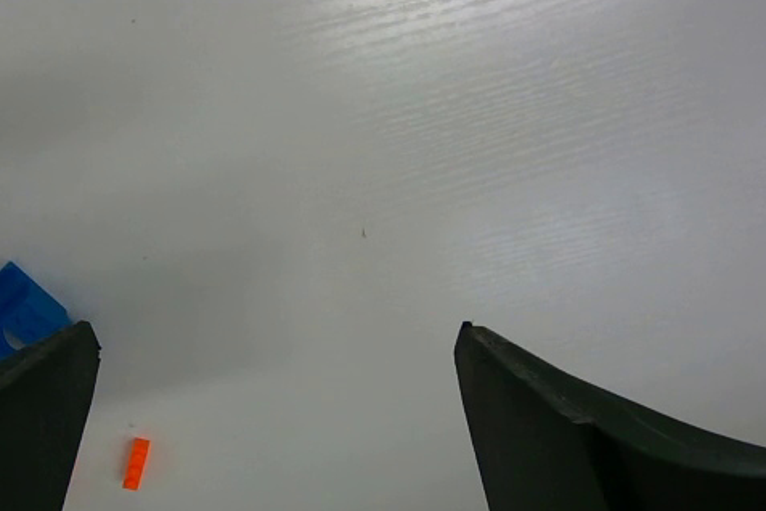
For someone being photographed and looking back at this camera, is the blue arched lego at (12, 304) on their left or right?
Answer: right
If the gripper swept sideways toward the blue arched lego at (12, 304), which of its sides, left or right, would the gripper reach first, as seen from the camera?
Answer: right
